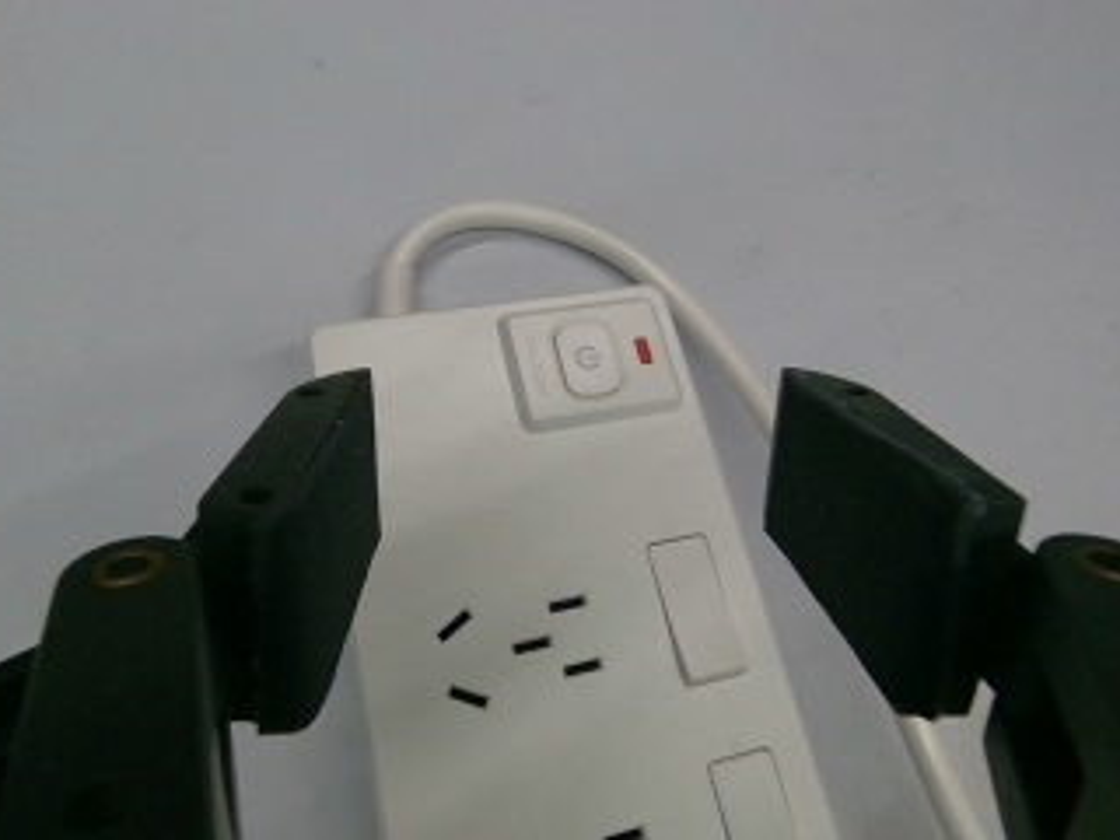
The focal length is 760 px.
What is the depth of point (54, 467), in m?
0.172
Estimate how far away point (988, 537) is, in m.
0.074
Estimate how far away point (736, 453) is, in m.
0.195
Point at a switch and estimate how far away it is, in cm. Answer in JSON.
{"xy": [586, 358], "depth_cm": 17.0}
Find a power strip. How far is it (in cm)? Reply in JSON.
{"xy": [572, 593], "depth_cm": 15.4}
